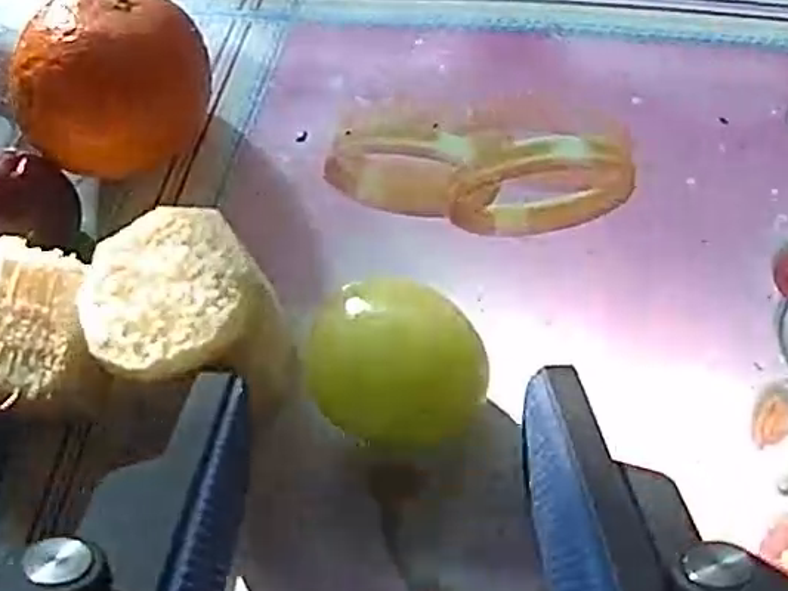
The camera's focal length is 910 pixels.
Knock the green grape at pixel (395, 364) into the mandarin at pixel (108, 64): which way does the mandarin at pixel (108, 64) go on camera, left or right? Left
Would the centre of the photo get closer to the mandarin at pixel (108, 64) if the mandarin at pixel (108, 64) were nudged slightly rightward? Yes
